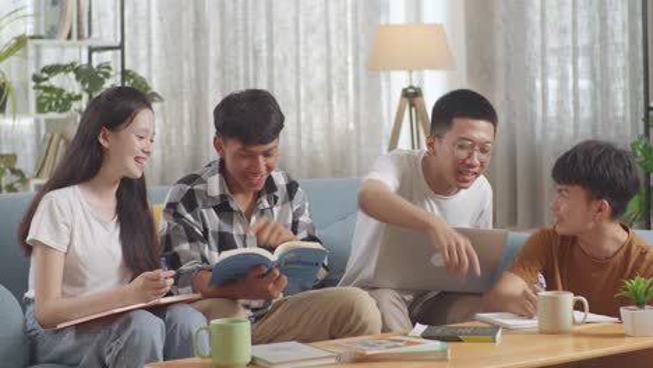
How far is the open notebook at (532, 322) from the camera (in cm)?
254.9
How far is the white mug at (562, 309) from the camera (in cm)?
243.2
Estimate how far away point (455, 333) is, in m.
2.35
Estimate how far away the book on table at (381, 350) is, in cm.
218.6
